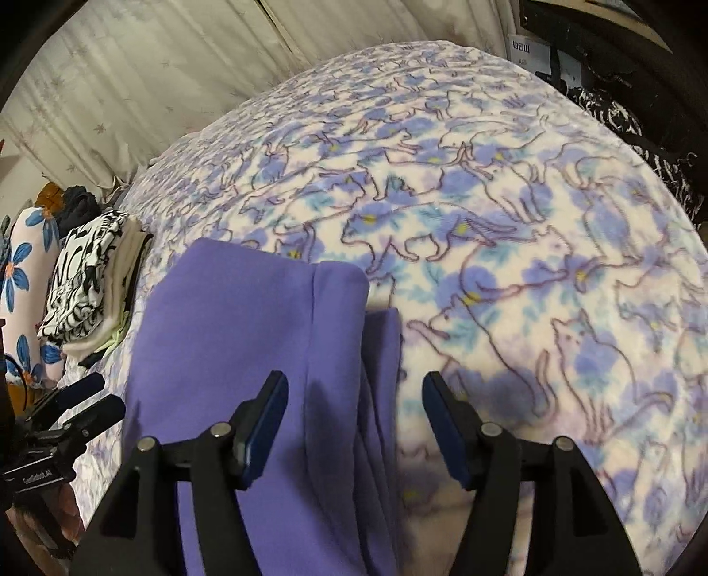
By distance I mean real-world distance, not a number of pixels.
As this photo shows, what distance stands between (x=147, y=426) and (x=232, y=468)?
0.145 metres

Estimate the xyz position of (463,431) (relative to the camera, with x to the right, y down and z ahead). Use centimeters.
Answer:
(3.3, 3.9, 7.3)

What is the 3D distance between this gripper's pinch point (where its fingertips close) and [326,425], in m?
0.034

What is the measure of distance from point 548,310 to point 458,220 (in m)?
0.120

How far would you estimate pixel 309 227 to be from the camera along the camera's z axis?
0.299 m

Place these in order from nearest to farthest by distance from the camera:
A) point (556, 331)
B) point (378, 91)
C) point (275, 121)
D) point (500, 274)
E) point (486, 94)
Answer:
point (556, 331), point (500, 274), point (486, 94), point (378, 91), point (275, 121)

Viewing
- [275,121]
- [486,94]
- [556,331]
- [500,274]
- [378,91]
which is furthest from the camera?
[275,121]

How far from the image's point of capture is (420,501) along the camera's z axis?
150 mm

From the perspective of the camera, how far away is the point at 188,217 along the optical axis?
0.428m

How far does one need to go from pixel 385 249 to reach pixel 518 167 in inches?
7.52

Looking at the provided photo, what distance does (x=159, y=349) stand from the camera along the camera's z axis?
0.513 ft

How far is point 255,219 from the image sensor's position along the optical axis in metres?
0.341

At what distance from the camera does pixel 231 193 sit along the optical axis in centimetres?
40.6

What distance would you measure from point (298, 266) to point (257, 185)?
292mm

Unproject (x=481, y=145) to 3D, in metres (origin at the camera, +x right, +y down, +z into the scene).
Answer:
(0.162, -0.204, 0.276)

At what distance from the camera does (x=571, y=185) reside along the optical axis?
205 mm

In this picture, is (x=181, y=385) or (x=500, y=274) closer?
(x=181, y=385)

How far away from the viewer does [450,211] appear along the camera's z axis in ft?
0.810

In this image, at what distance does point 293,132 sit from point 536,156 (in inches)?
16.33

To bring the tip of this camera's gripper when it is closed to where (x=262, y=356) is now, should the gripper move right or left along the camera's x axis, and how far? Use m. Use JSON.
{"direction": "left", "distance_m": 0.058}

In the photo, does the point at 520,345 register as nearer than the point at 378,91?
Yes

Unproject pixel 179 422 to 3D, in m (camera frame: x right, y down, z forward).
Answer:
(-0.115, 0.077, 0.139)

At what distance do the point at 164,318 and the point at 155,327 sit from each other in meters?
0.012

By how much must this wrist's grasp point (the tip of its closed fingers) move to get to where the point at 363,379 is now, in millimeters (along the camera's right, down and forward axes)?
(5, 14, 49)

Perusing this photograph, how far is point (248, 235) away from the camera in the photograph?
330mm

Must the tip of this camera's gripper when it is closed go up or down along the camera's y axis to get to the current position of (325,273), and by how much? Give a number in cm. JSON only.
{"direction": "up", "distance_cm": 5.6}
